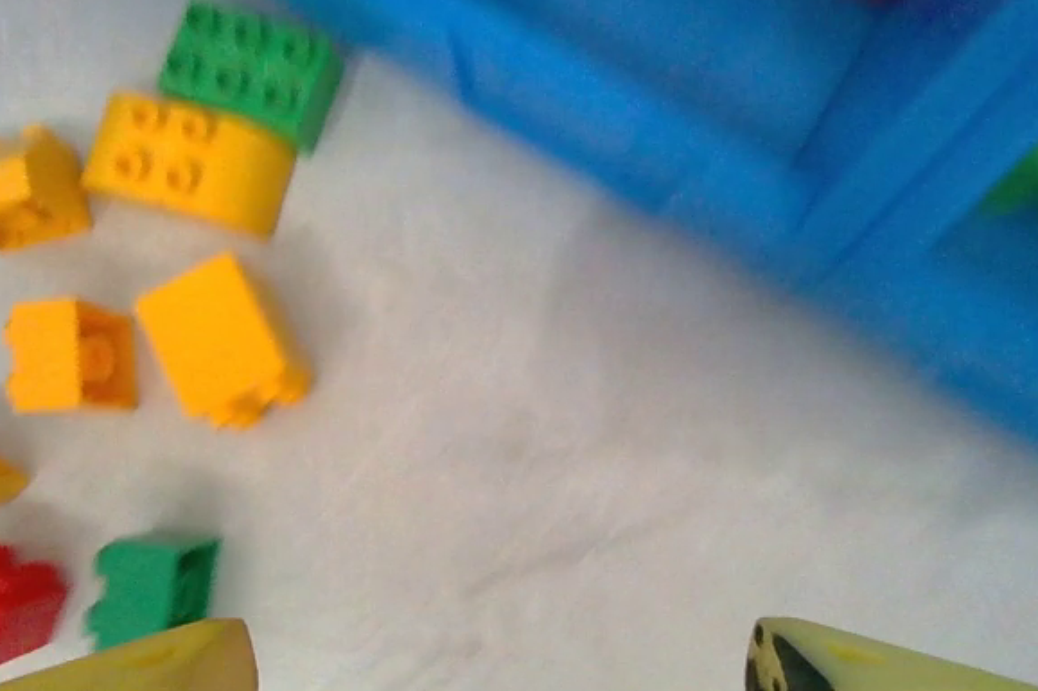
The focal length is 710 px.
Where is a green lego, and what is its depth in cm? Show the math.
Pixel: (272, 72)
Edges: (177, 36), (331, 100)
Span in the image = √((331 - 177)² + (100 - 36)²) = 167 px
True span ≈ 5.1 cm
Distance = focal length × true span / span in the image = 710 × 5.1 / 167 = 21.7 cm
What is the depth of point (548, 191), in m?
0.233
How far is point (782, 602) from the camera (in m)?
0.220
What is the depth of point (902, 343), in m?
0.199
